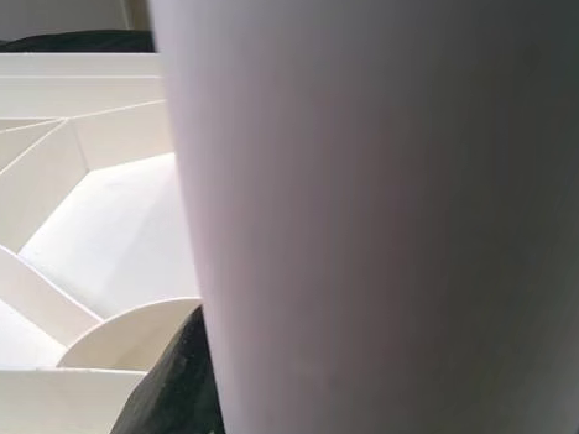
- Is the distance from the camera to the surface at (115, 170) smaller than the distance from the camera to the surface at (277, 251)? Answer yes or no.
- no
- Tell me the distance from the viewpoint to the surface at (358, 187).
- 4.6 cm
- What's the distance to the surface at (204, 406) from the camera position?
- 6.1 cm
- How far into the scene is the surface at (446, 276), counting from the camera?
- 4.9 cm
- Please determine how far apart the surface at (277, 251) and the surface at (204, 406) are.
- 2.4 cm
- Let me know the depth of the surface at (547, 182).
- 4.4 cm
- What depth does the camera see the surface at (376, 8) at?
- 4.0 cm
